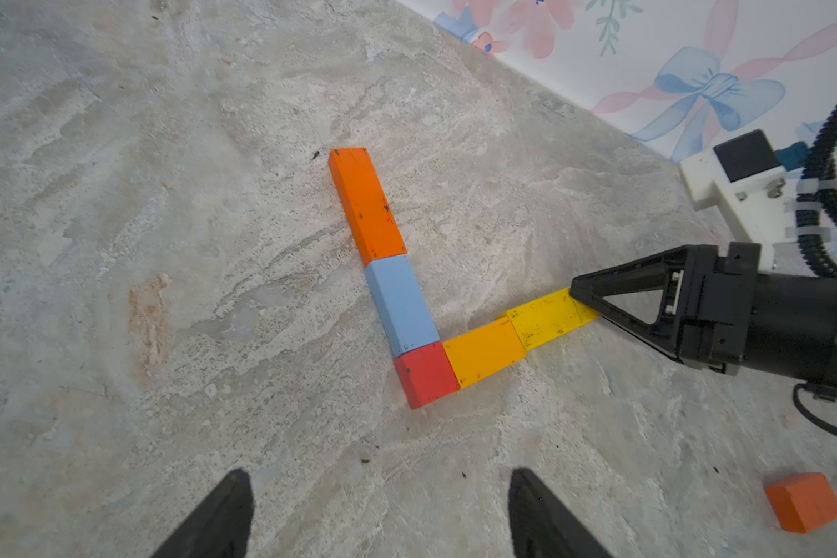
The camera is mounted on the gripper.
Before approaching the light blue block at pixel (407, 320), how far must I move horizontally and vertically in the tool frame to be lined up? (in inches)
right by 0.6, then down by 1.8
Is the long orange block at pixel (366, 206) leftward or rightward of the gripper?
left
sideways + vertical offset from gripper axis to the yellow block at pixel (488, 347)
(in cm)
right by 7.0, then down by 6.7
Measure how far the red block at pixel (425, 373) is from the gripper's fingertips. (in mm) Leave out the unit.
133
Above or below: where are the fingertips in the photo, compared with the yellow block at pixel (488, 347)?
below
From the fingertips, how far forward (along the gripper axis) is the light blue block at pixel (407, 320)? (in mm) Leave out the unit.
136
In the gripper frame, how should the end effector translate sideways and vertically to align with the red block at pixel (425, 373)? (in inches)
right by 1.0, then down by 2.6
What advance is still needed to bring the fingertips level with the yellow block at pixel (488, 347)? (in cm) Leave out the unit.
13.8
